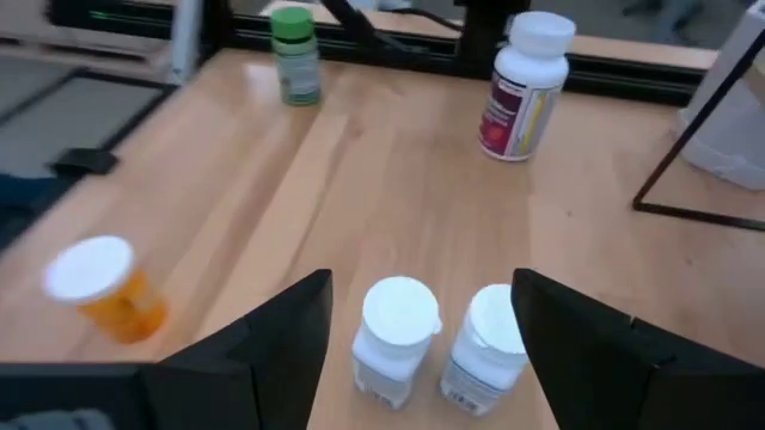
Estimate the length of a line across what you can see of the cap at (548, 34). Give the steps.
Actual size ≈ 5.1 cm
Endpoints: (510, 34), (574, 34)
Size in pixels = 574 - 510 = 64 px
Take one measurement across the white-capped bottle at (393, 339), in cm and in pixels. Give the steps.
Actual size ≈ 3.7 cm
Endpoints: (361, 324), (425, 354)
Size in pixels = √((425 - 361)² + (354 - 324)²) = 71 px
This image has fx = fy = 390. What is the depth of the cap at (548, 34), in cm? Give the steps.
Depth = focal length · actual size / size in pixels = 390 · 5.1 / 64 = 31.1 cm
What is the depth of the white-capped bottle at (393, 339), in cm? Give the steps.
Depth = focal length · actual size / size in pixels = 390 · 3.7 / 71 = 20.3 cm
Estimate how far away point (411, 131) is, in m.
0.434
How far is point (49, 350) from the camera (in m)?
0.259
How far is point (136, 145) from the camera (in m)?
0.404
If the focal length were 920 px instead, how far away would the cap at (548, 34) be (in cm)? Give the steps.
Depth = focal length · actual size / size in pixels = 920 · 5.1 / 64 = 73.3 cm
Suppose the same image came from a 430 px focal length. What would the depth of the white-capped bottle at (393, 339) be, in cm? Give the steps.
Depth = focal length · actual size / size in pixels = 430 · 3.7 / 71 = 22.4 cm
